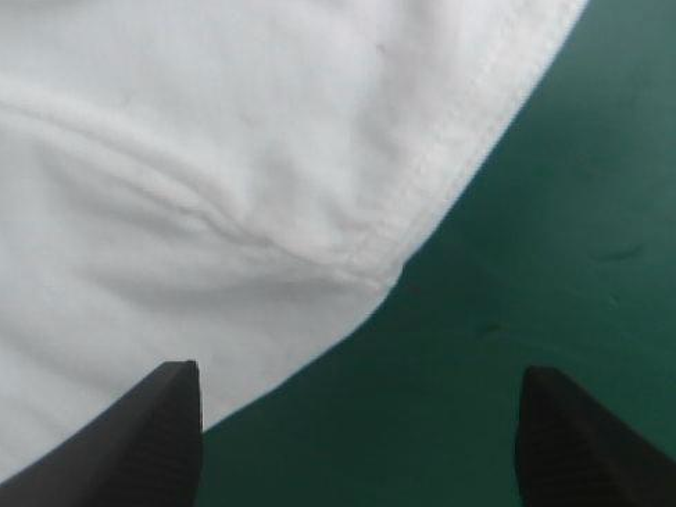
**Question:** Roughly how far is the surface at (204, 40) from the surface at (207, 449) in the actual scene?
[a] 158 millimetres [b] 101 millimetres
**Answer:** b

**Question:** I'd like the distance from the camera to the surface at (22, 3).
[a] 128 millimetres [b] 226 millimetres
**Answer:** a

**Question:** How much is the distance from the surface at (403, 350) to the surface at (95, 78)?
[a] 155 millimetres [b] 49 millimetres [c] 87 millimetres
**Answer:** c

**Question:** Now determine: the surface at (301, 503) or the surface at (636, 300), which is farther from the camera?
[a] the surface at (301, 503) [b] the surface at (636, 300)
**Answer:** a

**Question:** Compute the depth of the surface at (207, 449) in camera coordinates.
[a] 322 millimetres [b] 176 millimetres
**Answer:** b

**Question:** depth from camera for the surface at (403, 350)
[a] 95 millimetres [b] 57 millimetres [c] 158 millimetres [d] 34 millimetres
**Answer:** c

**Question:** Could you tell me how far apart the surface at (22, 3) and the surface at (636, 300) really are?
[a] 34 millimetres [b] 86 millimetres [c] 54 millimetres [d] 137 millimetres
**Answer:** d

